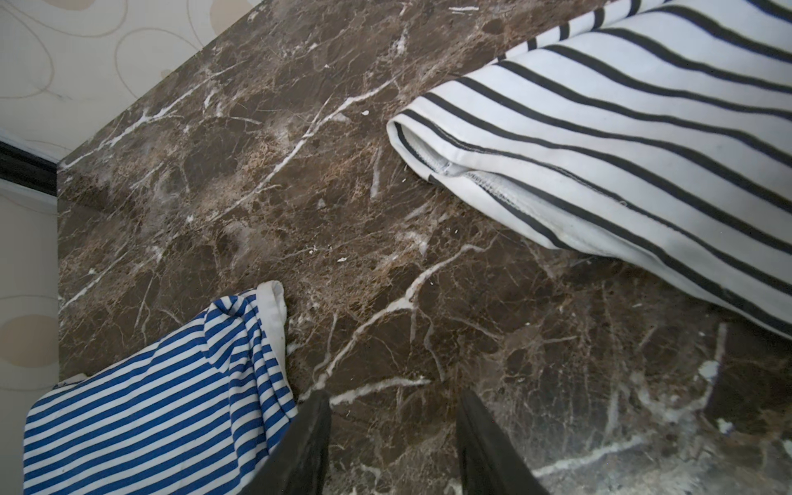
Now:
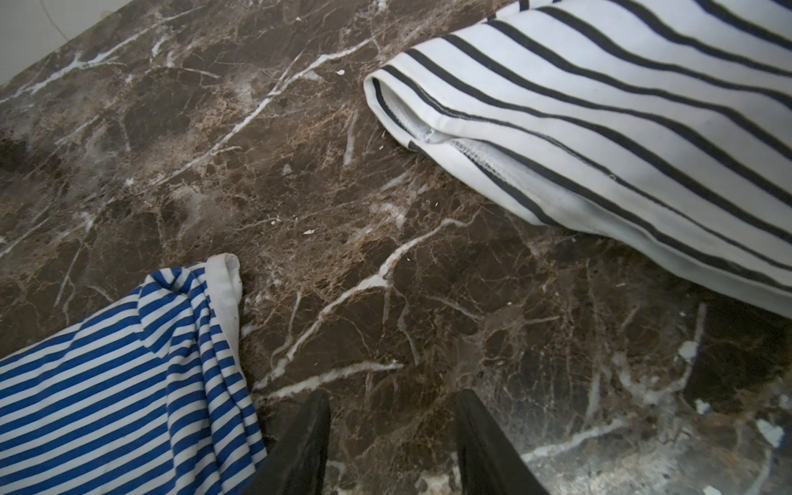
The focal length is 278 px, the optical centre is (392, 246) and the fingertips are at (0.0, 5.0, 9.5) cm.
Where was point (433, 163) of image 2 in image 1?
[452, 194]
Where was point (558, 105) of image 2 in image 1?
[569, 135]
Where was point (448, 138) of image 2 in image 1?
[465, 171]
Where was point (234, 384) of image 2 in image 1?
[283, 396]
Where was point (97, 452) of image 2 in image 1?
[175, 452]
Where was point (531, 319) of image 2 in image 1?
[549, 338]
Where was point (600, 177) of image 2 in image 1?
[611, 203]
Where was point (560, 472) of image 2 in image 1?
[581, 485]
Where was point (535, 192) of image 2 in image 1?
[548, 220]
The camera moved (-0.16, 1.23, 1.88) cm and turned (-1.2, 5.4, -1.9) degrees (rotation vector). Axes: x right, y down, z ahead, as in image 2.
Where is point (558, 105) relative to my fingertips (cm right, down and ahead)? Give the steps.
In image 1: (569, 135)
Lens distortion: small
Corrected for the turn = (569, 135) rotated by (1.2, -5.4, 1.9) degrees = (539, 140)
Shift in y = 140 − 105 = 35 px
Pixels from centre = 140 − 246 = -106 px
Depth = (focal length × move down − pixels from centre × move ahead) ÷ shift = (278 × 1.23 − (-106) × 1.88) ÷ 35 = (341.94 − (-199.28)) ÷ 35 = 541.22 ÷ 35 = 15.5 cm
Right of the camera ≈ 9.3 cm
Down from the camera ≈ -7.4 cm
Offset = (right, down, depth) − fingertips = (9.3, -7.4, 15.5) − (0.0, 5.0, 9.5) = (9.3, -12.4, 6.0) cm
Between the fingers? no
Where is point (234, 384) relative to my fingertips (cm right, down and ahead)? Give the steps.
In image 1: (283, 396)
Lens distortion: small
Corrected for the turn = (283, 396) rotated by (1.2, -5.4, 1.9) degrees = (248, 391)
Shift in x = 248 − 234 = 14 px
Pixels from centre = 248 − 392 = -144 px
Depth = (focal length × move right − pixels from centre × move ahead) ÷ shift = (278 × (-0.16) − (-144) × 1.88) ÷ 14 = (-44.48 − (-270.72)) ÷ 14 = 226.24 ÷ 14 = 16.2 cm
Right of the camera ≈ -9.3 cm
Down from the camera ≈ 7.5 cm
Offset = (right, down, depth) − fingertips = (-9.3, 7.5, 16.2) − (0.0, 5.0, 9.5) = (-9.3, 2.5, 6.7) cm
Between the fingers? no
